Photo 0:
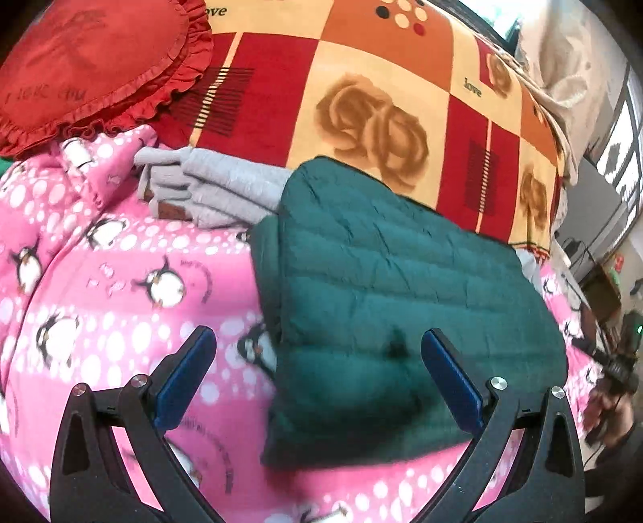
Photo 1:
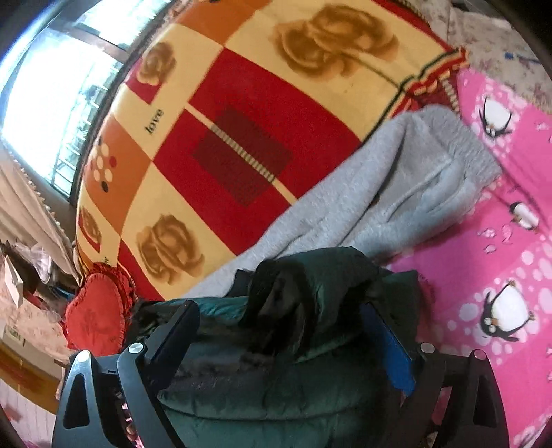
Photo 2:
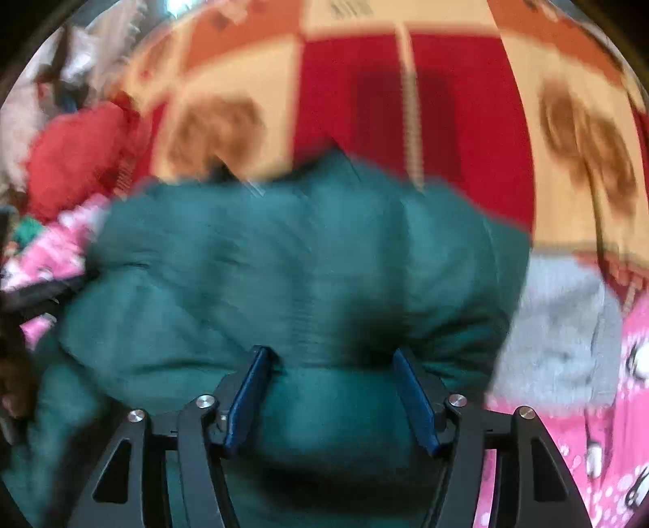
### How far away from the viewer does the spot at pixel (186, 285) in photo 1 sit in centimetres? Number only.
44.2

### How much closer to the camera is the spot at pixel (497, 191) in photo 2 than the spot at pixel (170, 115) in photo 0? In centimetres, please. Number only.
4.7

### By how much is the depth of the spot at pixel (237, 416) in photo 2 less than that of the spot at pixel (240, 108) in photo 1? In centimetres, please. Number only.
20.7

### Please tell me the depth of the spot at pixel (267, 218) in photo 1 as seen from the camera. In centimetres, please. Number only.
33.9

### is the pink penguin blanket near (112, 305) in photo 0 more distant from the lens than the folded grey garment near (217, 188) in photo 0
nope

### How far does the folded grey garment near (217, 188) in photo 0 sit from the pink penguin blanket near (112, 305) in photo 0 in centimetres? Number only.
15.7

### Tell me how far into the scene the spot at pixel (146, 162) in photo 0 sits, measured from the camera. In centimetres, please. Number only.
20.8

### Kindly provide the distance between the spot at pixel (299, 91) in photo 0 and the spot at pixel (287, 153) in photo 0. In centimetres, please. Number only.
10.3

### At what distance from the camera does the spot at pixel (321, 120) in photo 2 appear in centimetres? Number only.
24.4

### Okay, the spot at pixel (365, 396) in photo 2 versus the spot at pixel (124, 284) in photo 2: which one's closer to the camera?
spot at pixel (365, 396) in photo 2

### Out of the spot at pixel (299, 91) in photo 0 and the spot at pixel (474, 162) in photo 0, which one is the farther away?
spot at pixel (474, 162) in photo 0

